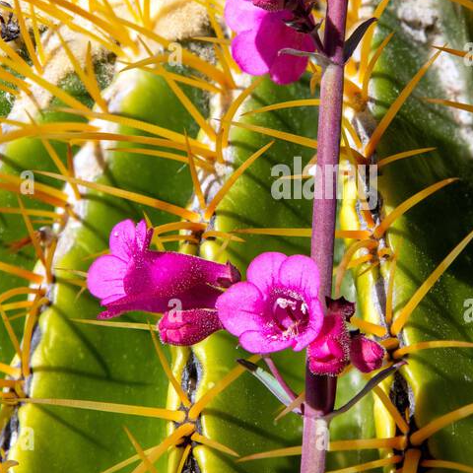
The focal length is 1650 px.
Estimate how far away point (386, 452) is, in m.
0.301
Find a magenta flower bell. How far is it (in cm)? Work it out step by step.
Pixel: (159, 285)
Edge pixels: (96, 258), (215, 309)
Size in the image = √((215 − 96)² + (309 − 258)²) = 129 px
Actual size ≈ 2.0 cm
Depth = focal length × actual size ÷ size in the image = 1650 × 2.0 ÷ 129 = 25.6 cm
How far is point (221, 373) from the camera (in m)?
0.305
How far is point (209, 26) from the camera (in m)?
0.350
